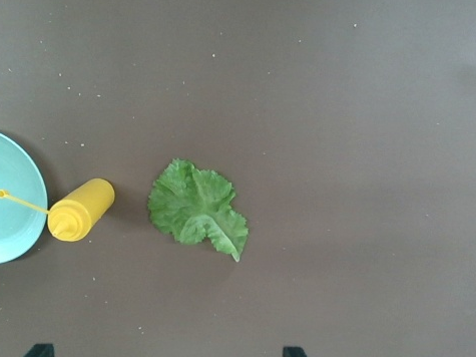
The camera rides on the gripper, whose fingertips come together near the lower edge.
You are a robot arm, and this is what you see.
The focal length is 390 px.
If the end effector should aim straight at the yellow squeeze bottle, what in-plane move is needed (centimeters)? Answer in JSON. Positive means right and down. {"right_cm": -11, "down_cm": -3}
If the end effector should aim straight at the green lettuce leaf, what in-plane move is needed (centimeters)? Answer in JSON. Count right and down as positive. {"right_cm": 1, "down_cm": -2}
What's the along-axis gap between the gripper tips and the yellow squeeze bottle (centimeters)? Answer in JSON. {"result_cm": 26}
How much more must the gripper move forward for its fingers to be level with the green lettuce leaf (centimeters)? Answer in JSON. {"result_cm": 40}
